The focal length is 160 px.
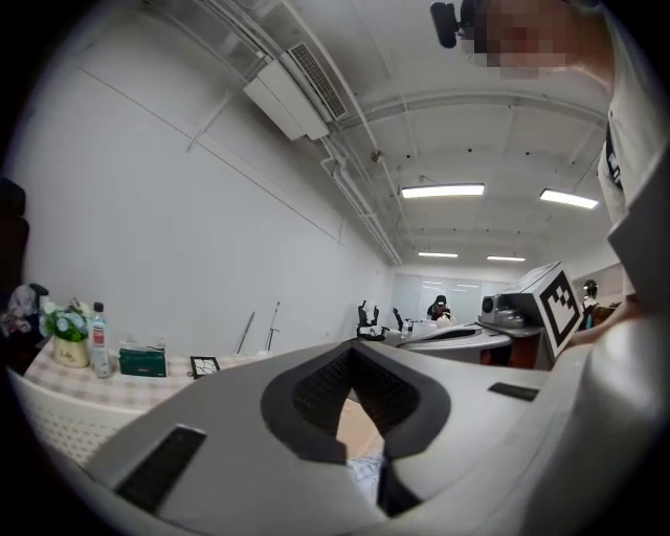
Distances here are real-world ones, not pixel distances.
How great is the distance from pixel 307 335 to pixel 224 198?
2.10m

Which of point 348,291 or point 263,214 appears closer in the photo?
point 263,214

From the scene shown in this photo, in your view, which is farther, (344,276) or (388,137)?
(344,276)

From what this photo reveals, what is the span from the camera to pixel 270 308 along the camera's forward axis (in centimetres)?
173.2

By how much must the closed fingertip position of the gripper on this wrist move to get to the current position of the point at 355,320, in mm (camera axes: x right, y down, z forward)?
(308, 1211, 3405)

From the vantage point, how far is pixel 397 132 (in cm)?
159.5

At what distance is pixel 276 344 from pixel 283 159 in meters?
2.33

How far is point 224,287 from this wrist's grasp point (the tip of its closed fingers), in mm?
1622

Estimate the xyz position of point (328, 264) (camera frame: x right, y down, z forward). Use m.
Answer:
(-0.220, -0.031, 2.557)

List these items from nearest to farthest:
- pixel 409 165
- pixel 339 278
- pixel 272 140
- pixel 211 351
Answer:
pixel 211 351 → pixel 272 140 → pixel 409 165 → pixel 339 278

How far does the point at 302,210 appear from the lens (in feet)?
6.55

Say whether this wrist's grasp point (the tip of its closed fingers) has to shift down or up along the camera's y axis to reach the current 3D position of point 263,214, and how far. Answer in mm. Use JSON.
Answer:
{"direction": "up", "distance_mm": 617}

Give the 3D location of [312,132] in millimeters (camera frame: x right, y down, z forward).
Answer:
(-319, -1459, 1397)

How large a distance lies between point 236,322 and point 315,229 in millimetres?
1579

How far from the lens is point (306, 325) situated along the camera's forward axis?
7.390 ft

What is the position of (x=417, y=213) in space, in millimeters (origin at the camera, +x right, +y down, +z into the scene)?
(1568, -1109, 3010)

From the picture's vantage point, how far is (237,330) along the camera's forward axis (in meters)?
1.39

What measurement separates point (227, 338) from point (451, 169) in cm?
358.0

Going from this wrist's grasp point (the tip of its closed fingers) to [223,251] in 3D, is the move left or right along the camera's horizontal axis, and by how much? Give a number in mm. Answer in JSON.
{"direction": "left", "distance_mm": 1097}

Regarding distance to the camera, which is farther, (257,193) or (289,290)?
(289,290)

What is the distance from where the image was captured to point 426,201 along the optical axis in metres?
2.62

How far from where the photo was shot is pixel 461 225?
2949mm

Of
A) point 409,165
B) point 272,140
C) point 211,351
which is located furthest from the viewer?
point 409,165

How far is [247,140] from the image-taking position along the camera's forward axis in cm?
123.2

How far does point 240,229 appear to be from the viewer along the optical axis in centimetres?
136.6

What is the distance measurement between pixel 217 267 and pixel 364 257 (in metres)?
2.90

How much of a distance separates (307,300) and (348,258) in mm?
1206
